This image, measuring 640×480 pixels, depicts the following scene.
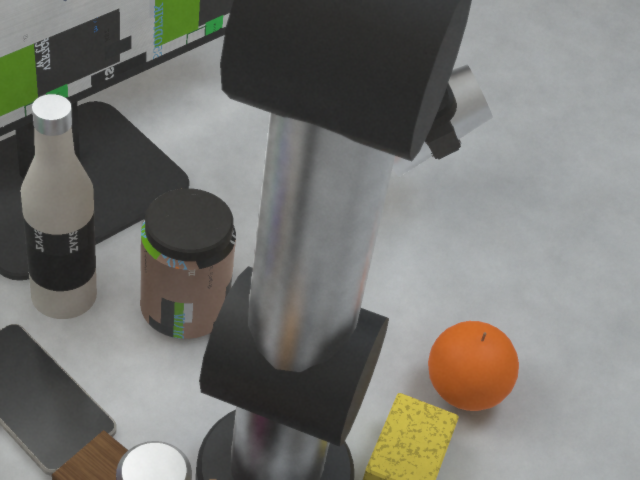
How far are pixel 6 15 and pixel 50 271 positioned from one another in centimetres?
22.1

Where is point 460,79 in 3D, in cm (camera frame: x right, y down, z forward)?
(13.2, -15.1, 109.8)

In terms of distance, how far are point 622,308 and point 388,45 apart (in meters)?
0.660

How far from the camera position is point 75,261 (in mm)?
1013

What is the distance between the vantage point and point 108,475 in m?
0.901

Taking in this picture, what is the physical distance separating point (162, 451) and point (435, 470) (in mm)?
247

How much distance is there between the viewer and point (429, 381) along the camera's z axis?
106.7 centimetres

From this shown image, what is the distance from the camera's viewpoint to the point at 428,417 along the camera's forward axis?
0.993 metres

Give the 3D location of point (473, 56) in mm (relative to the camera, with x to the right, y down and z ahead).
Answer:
(185, -221, 1401)

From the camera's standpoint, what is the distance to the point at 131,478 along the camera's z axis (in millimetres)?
813

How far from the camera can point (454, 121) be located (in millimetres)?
1098

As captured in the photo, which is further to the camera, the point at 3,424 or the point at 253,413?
the point at 3,424

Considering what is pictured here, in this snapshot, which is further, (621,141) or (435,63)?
(621,141)

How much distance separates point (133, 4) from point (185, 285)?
0.895 ft

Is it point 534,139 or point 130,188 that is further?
point 534,139

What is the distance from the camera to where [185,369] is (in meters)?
1.044

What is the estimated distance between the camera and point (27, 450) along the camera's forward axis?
0.962 m
